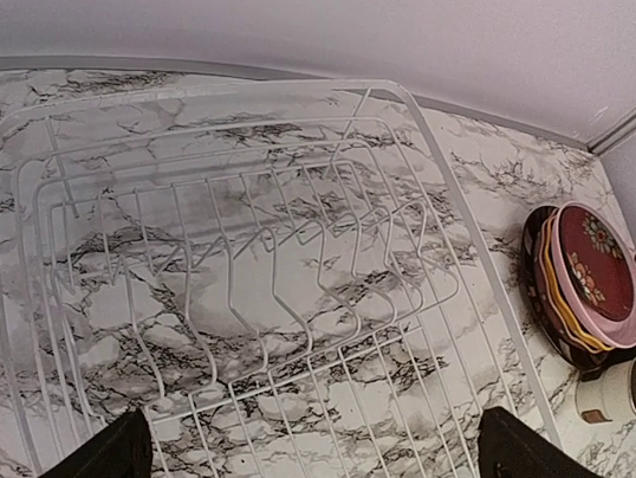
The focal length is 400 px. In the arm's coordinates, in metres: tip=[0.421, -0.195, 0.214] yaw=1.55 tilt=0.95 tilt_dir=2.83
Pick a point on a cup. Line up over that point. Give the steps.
Cup: pixel (616, 393)
Where the gripper would land: (215, 425)
Gap right in the image ≈ 0.420 m
Gap up in the image ≈ -0.011 m, ignoring height (the point only appears above the landing spot because of the viewpoint)
Image right, in the arm's axes = (cos(yaw), sin(yaw)) = (cos(1.55), sin(1.55)) = (0.021, 1.000)
Image up, in the arm's axes = (-sin(yaw), cos(yaw)) = (-1.000, 0.021)
Move = gap right × image right + gap up × image up = 0.420 × (0.021, 1.000) + (-0.011) × (-1.000, 0.021) = (0.020, 0.420) m
Target = tip + move = (0.421, -0.195) + (0.020, 0.420) = (0.441, 0.225) m
Distance to move = √(0.020² + 0.420²) = 0.420 m
Already lined up (within 0.02 m)? 0.420 ≥ 0.02, so no
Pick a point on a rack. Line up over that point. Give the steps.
Rack: pixel (227, 258)
Where the gripper would land: (215, 425)
Gap right in the image ≈ 0.002 m
Gap up in the image ≈ 0.133 m
Image right, in the arm's axes = (cos(yaw), sin(yaw)) = (cos(1.55), sin(1.55)) = (0.021, 1.000)
Image up, in the arm's axes = (-sin(yaw), cos(yaw)) = (-1.000, 0.021)
Move = gap right × image right + gap up × image up = 0.002 × (0.021, 1.000) + 0.133 × (-1.000, 0.021) = (-0.133, 0.005) m
Target = tip + move = (0.421, -0.195) + (-0.133, 0.005) = (0.288, -0.190) m
Distance to move = √((-0.133)² + 0.005²) = 0.133 m
Already lined up (within 0.02 m)? 0.133 ≥ 0.02, so no
